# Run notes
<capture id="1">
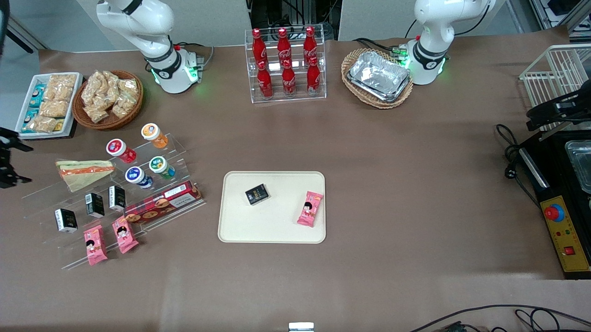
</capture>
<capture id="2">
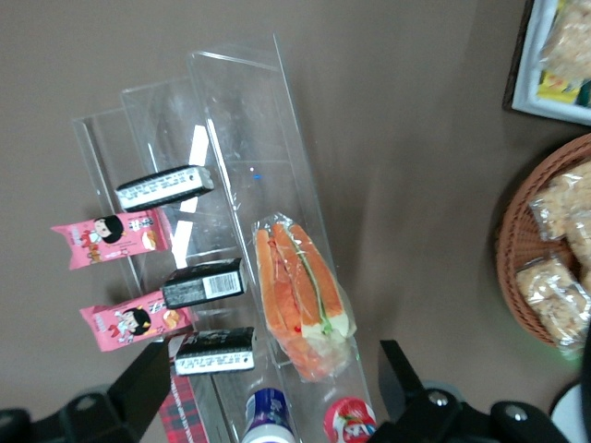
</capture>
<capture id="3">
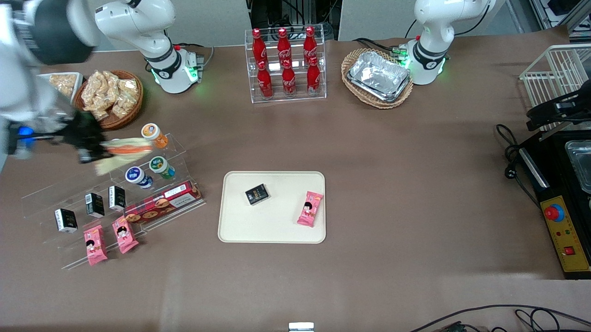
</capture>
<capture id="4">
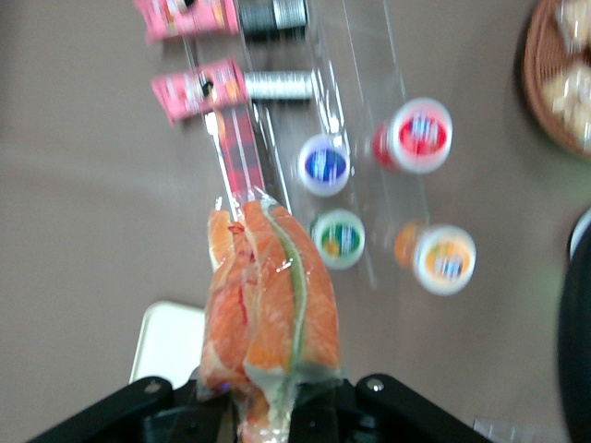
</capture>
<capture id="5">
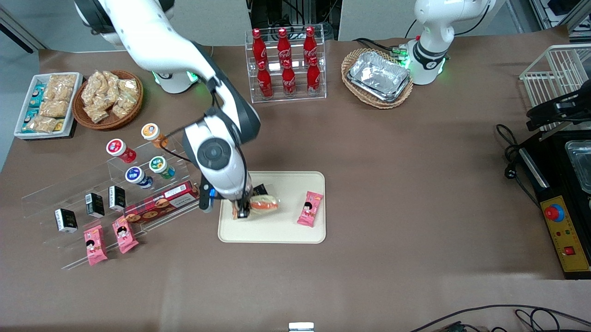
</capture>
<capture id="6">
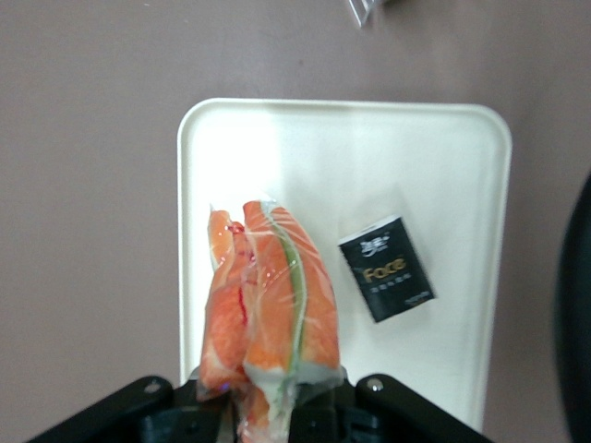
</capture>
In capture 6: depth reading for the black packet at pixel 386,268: 27.6 cm
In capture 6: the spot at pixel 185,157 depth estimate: 29.6 cm
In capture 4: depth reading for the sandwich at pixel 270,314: 12.5 cm
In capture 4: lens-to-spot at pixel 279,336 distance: 11.8 cm
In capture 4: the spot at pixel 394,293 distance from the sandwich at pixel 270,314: 48.1 cm
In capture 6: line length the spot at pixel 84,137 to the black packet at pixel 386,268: 27.4 cm
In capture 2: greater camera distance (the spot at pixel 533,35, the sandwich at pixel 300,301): the spot at pixel 533,35
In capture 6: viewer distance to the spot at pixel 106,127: 29.9 cm
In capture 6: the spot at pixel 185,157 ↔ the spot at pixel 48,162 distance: 12.2 cm
